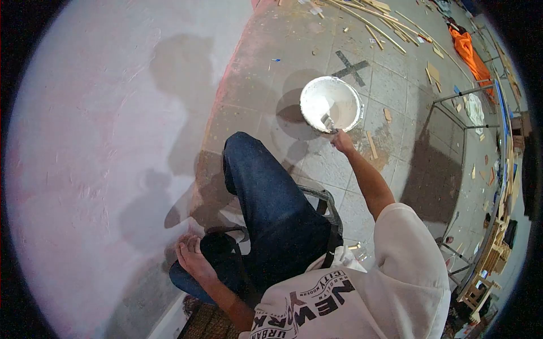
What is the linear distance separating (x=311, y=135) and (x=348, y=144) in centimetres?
38.0

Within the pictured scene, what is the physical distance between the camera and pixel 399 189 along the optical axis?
0.915 m

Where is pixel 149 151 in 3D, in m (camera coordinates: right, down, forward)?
(-0.503, -0.100, 0.580)

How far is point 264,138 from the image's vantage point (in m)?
0.990

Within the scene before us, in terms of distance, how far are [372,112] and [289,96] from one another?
53.4 cm

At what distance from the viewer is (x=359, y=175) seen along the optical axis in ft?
1.589

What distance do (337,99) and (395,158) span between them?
53.9cm

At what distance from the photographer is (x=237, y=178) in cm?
47.4

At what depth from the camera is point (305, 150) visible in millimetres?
962

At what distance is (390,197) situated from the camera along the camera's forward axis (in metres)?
0.356

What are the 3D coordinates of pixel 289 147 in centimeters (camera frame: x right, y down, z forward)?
(10.1, -16.4, 96.8)

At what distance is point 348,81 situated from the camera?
88.7cm

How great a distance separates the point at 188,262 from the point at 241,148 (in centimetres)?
35.2

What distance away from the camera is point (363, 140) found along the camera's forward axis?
3.025ft

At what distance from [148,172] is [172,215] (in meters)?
0.340

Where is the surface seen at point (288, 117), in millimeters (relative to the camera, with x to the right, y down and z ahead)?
(96, -337, 953)

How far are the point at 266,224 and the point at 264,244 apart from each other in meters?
0.065

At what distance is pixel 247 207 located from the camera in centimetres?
48.7
